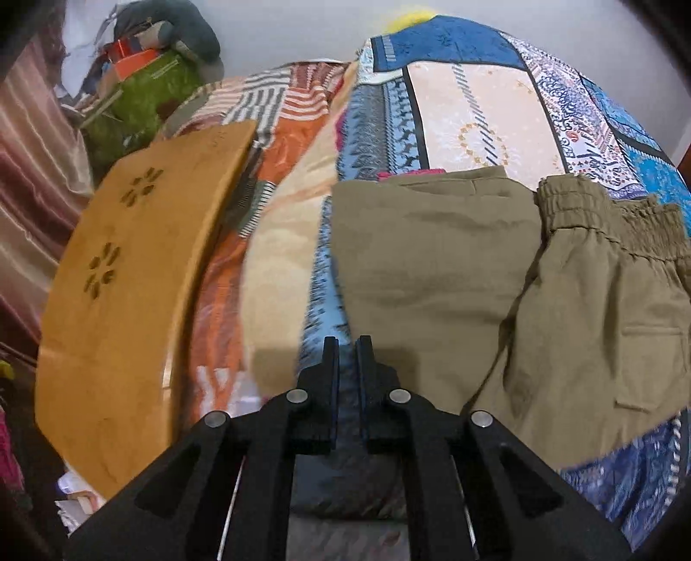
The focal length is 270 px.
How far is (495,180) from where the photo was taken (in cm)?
15.1

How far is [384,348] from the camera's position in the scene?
4.79 inches

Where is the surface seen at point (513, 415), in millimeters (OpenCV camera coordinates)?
(81, 67, 96)

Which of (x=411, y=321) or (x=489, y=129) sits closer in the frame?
(x=411, y=321)

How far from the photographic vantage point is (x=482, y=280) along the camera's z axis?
0.419ft

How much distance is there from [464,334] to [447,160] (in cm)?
14.3

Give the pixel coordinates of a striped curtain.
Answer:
[29,181]

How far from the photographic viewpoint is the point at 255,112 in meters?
0.410

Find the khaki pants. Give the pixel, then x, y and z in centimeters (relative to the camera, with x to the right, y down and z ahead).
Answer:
[475, 275], at (6.8, -0.1, 12.9)

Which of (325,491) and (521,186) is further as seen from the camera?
(521,186)

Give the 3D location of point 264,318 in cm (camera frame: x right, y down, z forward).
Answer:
(-5.0, 2.4, 15.3)

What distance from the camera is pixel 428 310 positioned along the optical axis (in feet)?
0.417

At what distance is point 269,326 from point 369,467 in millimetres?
95

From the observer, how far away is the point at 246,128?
12.16 inches

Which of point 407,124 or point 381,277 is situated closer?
point 381,277

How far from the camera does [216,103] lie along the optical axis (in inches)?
16.57

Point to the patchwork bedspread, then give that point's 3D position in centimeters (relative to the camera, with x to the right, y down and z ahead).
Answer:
(467,111), at (11.9, -16.5, 20.5)

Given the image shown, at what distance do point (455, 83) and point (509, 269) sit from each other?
0.230m

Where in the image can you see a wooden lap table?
(125,275)

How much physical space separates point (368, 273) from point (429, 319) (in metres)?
0.039

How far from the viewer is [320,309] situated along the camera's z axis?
0.469ft
